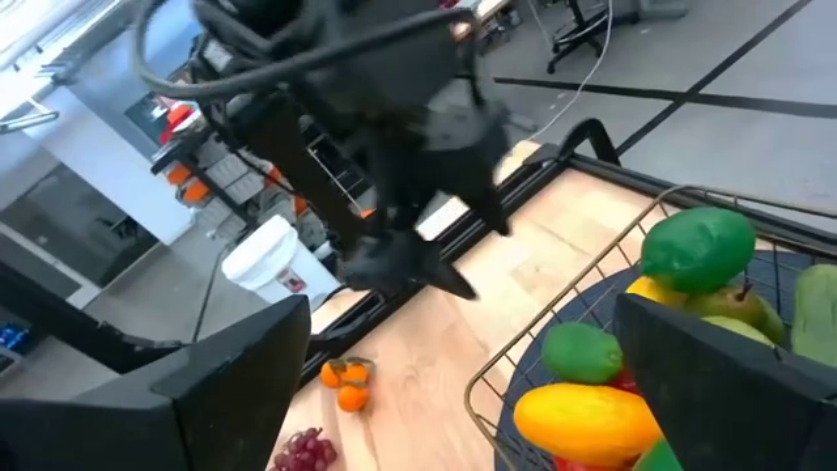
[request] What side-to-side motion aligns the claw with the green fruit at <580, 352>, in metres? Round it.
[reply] Roughly 0.11 m right.
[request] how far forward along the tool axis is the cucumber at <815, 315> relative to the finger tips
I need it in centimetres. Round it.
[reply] 14 cm ahead.
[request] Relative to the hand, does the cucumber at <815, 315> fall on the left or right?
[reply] right
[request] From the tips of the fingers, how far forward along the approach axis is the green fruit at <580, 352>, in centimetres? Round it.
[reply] 18 cm from the fingertips.
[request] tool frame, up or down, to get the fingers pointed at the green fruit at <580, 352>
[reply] Move the gripper down.
